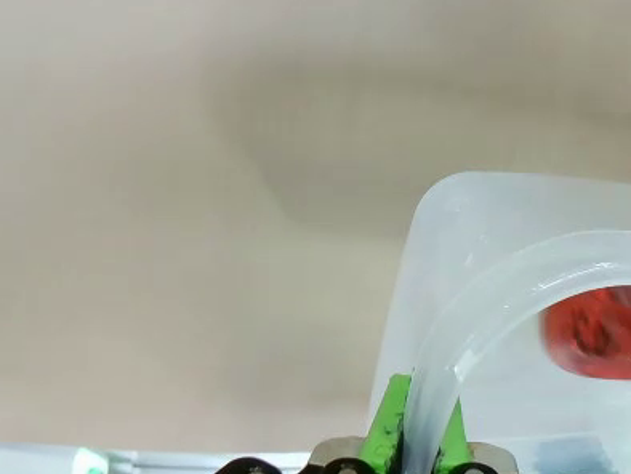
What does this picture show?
A gripper with green fingers is at the curved rim or handle of a translucent white plastic container holding a red object, over a plain beige surface.
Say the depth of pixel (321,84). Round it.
0.30 m
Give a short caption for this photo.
Gripper at a translucent plastic container
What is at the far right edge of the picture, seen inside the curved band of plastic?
A rounded red object with dark marks
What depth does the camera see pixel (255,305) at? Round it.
0.35 m
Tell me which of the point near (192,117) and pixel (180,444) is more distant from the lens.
Pixel (180,444)
